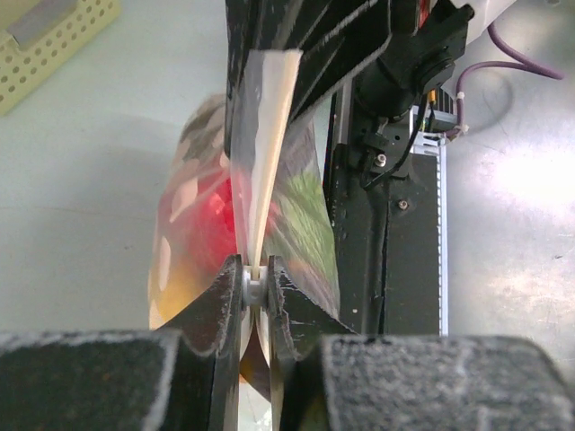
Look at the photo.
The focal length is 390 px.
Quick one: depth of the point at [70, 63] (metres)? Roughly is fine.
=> 0.42 m or so.
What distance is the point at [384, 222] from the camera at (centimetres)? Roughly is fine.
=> It's roughly 42 cm from the lens.
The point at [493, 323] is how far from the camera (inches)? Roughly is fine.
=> About 16 in from the camera.
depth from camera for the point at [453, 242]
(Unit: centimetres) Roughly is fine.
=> Maybe 43 cm.
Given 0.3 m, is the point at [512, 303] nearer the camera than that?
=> no
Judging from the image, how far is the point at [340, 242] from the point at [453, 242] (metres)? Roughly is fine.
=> approx 0.13 m
